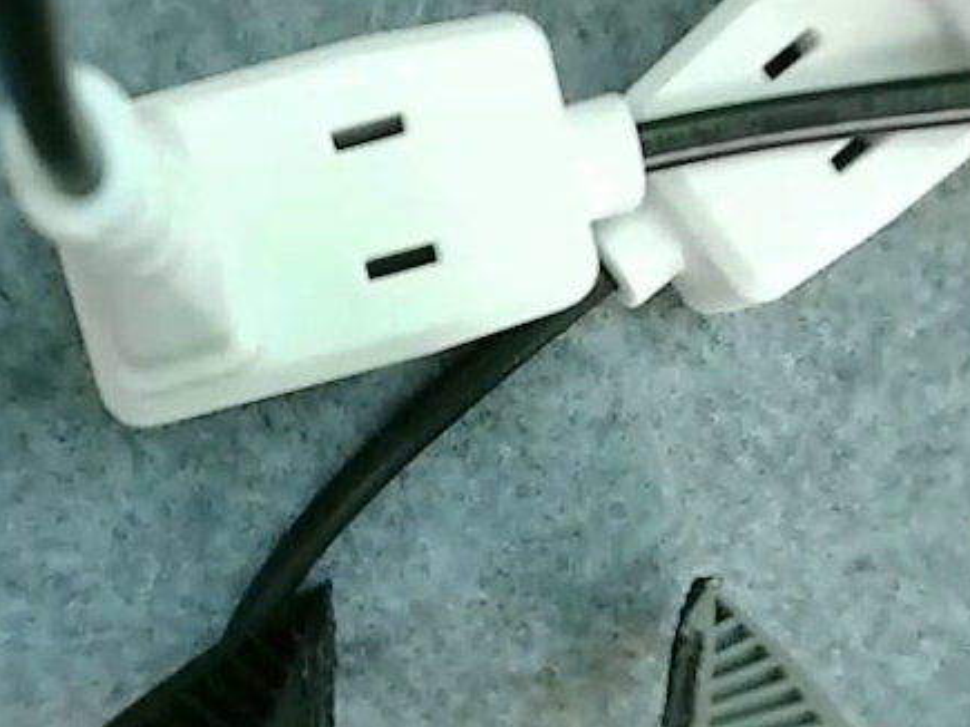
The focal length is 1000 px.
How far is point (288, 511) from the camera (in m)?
0.118
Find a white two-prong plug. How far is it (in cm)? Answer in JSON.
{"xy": [366, 204], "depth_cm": 9.2}
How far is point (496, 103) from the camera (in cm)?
9.3
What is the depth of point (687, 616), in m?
0.119
